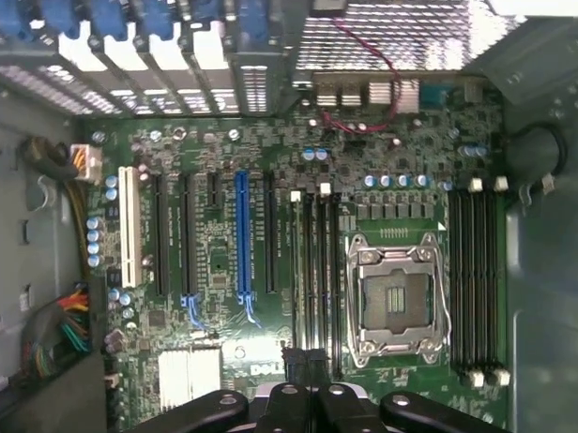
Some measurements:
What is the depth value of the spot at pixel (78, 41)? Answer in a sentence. The spot at pixel (78, 41) lies at roughly 16.8 centimeters from the camera.
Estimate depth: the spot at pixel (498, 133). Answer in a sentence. The spot at pixel (498, 133) sits 29.4 centimeters from the camera.
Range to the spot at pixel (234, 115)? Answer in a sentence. Measured from the camera, the spot at pixel (234, 115) is 27.8 centimeters away.
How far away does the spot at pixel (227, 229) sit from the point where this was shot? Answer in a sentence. The image puts the spot at pixel (227, 229) at a depth of 28.0 centimeters.
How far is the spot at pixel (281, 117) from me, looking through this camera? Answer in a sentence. The range from the camera to the spot at pixel (281, 117) is 28.3 centimeters.
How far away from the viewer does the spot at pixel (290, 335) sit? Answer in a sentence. Looking through the camera, the spot at pixel (290, 335) is about 28.2 centimeters away.
